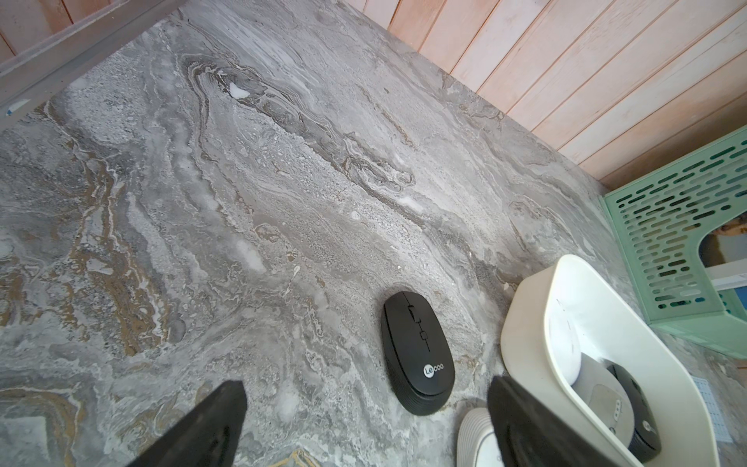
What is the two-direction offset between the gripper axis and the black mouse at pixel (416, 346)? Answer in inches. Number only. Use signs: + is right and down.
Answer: 1.6, 3.3
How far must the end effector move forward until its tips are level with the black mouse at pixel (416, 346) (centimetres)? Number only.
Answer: 9.4
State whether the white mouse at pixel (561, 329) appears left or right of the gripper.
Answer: right
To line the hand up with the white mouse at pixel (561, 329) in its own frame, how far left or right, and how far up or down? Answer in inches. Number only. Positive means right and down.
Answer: 8.4, 4.9
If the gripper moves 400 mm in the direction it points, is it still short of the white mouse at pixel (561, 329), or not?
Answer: nope
